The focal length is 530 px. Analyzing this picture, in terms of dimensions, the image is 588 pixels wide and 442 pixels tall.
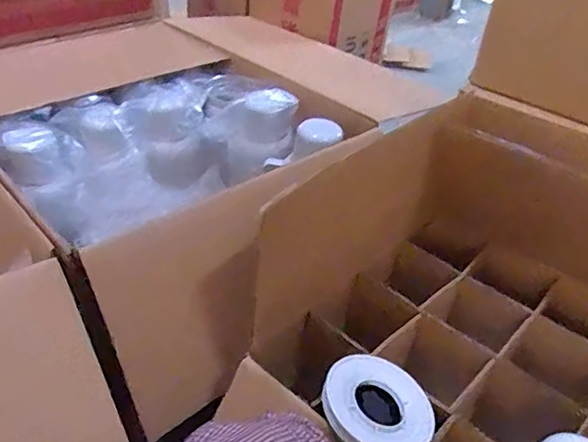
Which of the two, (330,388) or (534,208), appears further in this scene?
(534,208)

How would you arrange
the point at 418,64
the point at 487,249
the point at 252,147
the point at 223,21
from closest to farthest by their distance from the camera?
1. the point at 487,249
2. the point at 252,147
3. the point at 223,21
4. the point at 418,64

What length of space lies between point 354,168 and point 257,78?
36.3 centimetres

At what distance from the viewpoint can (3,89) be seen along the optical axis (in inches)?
46.98

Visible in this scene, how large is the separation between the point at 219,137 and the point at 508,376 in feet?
2.014

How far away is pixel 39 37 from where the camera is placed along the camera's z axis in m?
1.113

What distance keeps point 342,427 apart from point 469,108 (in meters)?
0.453

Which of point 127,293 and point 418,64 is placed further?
point 418,64

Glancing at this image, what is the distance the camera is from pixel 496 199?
2.662ft

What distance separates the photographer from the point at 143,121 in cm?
90.6

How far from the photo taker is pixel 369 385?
60.1 centimetres

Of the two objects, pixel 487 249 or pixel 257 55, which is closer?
pixel 487 249

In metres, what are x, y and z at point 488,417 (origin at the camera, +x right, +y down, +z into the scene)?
(0.257, 0.259, 0.703)

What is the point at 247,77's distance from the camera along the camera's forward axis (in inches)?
38.86

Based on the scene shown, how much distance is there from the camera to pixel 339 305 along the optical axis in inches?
29.92

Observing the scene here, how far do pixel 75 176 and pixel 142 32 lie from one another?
0.561 metres

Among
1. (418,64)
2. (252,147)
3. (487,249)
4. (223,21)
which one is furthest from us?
(418,64)

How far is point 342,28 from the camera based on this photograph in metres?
1.268

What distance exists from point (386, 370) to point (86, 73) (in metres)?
1.034

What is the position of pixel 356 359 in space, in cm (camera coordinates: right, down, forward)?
(7.3, 16.1, 61.8)

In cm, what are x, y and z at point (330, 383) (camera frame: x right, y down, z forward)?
(4.1, 18.0, 58.7)

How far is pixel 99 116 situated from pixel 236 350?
17.74 inches

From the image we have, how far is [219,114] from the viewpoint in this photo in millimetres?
959
